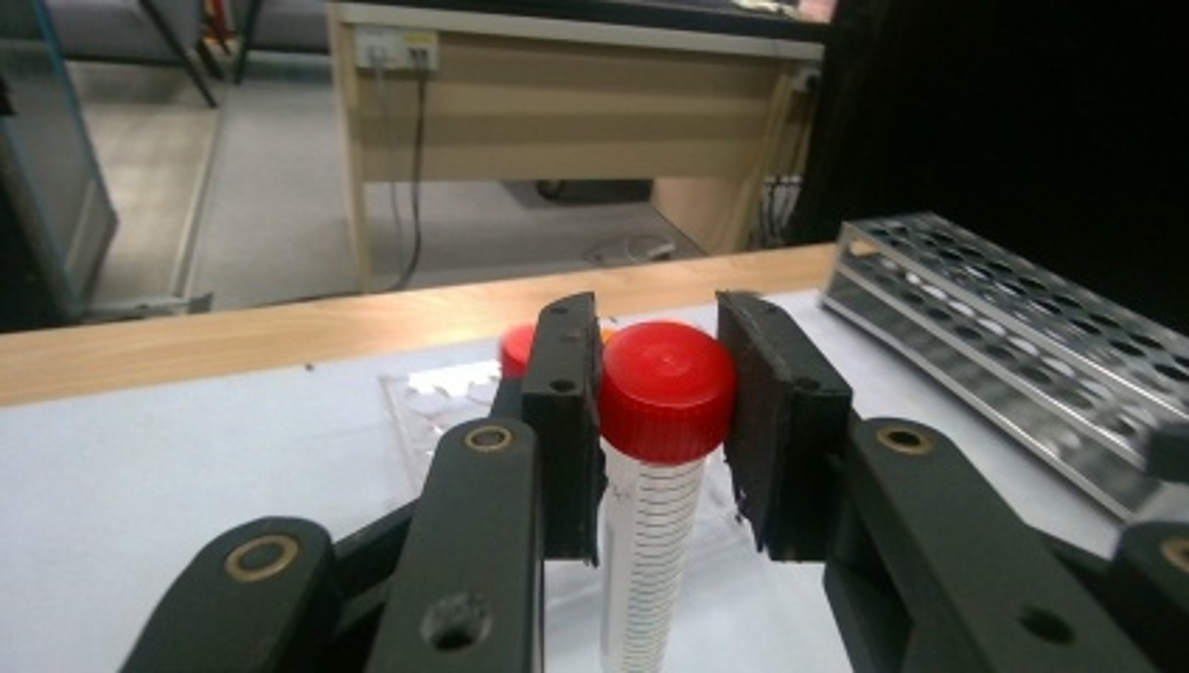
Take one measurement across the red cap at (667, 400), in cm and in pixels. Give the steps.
Actual span ~ 2.5 cm
Endpoints: (667, 323), (667, 464)
Span in the image = 464 - 323 = 141 px
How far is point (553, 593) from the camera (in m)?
0.252
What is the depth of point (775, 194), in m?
1.871
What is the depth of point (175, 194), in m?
2.001
